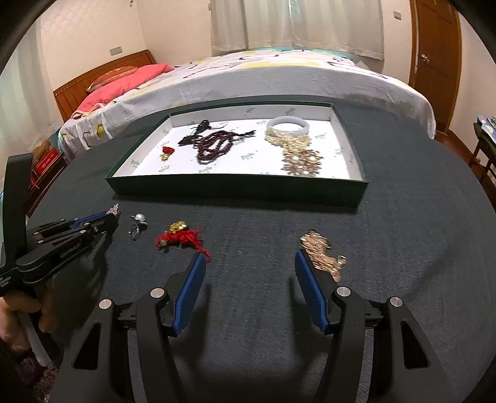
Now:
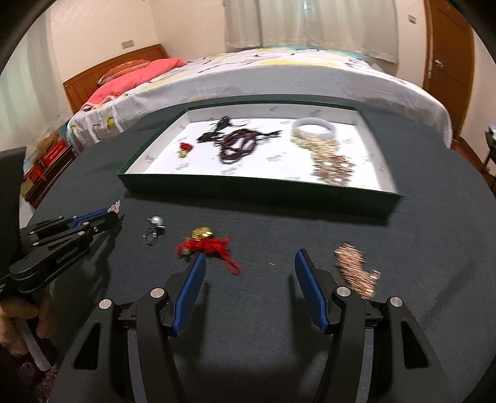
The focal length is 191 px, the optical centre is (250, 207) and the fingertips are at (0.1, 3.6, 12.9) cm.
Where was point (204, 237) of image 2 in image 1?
[180, 230]
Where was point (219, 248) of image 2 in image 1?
[192, 238]
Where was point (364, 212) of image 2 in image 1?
[332, 201]
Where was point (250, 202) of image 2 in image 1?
[222, 197]
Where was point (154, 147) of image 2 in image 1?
[139, 152]
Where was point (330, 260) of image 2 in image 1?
[295, 247]
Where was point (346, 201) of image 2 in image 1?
[313, 192]
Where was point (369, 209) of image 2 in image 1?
[337, 197]
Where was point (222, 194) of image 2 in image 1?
[197, 191]
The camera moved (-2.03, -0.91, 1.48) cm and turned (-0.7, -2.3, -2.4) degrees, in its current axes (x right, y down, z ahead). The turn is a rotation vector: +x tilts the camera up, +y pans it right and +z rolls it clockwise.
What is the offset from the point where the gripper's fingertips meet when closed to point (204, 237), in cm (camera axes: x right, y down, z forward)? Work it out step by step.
In image 1: (180, 230)
Lens distortion: too large to triangulate
Depth ~ 15.8 cm
Right of the camera ~ -3.9 cm
Down from the camera ~ 2.6 cm
Offset = (right, down, depth) - fingertips = (-3.9, 2.6, 15.8) - (0.1, 3.6, 12.9) = (-4.0, -1.0, 2.9) cm
If I closed now, would that point be between the fingertips? no
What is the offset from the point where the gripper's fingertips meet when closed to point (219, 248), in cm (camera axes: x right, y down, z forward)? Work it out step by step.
In image 1: (192, 238)
Lens distortion: small
Corrected for the turn = (192, 238) rotated by (0.7, 2.3, 2.4) degrees = (199, 233)
Parallax in x = 199 - 219 = -20 px
Pixels from centre = 199 - 250 = -51 px
Depth = (focal length * move right - pixels from centre * move ahead) / parallax = (191 * (-2.03) - (-51) * 1.48) / (-20) = (-387.73 - (-75.48)) / (-20) = -312.25 / (-20) = 15.6 cm
Right of the camera = (x - centre x) * depth / focal length = (219 - 250) * 15.6 / 191 = -2.5 cm
Down from the camera = (y - centre y) * depth / focal length = (248 - 207) * 15.6 / 191 = 3.3 cm
Offset = (right, down, depth) - fingertips = (-2.5, 3.3, 15.6) - (0.1, 3.6, 12.9) = (-2.6, -0.3, 2.7) cm
If I closed now, would that point be between the fingertips? no
